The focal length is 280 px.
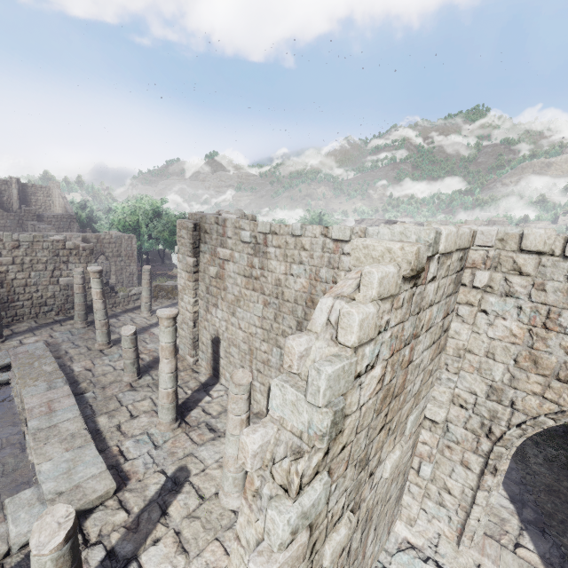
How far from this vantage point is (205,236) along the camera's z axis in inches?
460

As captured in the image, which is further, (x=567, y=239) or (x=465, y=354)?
(x=465, y=354)

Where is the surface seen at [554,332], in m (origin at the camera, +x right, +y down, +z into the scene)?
(4.65, 0.83, 4.88)

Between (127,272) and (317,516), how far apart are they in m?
33.0

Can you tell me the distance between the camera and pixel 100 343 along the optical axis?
13633mm

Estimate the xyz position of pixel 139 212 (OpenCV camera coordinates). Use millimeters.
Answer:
(-20312, -10062, 40000)

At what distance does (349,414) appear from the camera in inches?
119

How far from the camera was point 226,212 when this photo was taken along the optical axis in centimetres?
1301

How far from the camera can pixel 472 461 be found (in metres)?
5.91

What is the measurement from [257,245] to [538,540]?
415 inches

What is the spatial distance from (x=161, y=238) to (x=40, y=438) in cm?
3172

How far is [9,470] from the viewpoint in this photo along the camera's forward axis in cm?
760

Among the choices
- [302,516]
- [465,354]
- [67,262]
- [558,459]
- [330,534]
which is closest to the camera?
[302,516]

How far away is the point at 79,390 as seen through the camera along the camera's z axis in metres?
10.6

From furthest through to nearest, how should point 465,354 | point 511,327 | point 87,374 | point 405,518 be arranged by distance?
point 87,374 → point 405,518 → point 465,354 → point 511,327

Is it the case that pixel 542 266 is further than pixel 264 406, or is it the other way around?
pixel 264 406

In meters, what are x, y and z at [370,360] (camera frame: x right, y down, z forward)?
(0.96, 0.85, 3.15)

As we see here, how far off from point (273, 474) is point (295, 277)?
638 centimetres

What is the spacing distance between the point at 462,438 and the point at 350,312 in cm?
542

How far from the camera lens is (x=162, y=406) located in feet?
29.4

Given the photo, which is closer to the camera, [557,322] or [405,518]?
[557,322]

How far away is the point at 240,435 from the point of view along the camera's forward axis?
9.15 feet

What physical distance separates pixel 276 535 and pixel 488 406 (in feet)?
17.0
